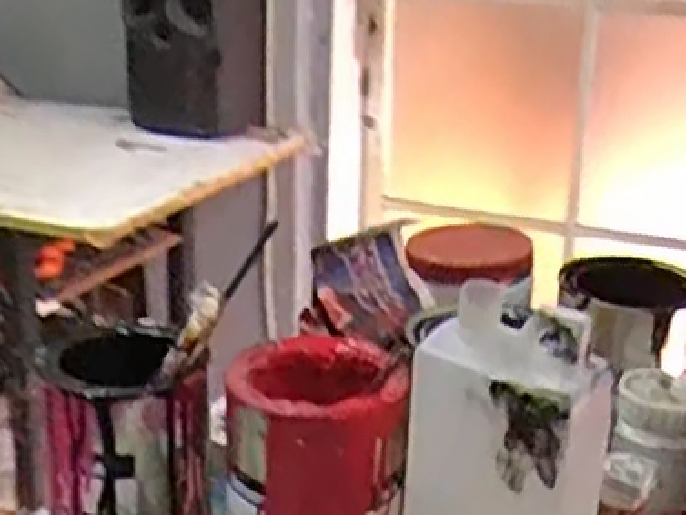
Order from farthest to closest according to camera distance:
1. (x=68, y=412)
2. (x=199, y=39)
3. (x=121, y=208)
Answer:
(x=199, y=39) → (x=121, y=208) → (x=68, y=412)

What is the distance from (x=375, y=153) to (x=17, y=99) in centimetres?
75.0

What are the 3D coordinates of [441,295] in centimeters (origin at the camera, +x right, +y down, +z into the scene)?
(7.1, 2.8, 79.8)

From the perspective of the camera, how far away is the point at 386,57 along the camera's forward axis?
2.276 meters

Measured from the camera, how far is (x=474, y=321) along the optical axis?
0.583m

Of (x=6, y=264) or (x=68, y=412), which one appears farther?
(x=6, y=264)

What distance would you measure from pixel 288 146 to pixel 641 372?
159.3 centimetres

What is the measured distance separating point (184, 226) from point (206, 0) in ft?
1.341

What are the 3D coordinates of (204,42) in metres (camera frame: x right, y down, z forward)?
(-0.245, -0.381, 1.989)

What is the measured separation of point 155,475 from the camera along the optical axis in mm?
702

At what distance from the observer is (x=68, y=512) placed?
2.337 ft

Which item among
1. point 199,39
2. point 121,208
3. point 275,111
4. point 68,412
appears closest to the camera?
point 68,412

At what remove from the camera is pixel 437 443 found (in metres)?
0.593

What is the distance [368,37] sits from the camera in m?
2.257

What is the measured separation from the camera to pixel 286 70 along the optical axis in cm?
220.4

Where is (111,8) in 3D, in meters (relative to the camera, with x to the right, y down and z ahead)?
(-0.425, -0.459, 2.070)

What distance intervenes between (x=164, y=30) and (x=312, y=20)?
0.308 m

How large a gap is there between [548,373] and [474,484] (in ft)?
0.254

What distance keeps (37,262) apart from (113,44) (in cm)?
50.8

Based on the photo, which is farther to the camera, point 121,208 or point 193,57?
point 193,57

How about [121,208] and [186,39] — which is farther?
[186,39]

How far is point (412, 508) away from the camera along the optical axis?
619mm

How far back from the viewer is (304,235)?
2397mm
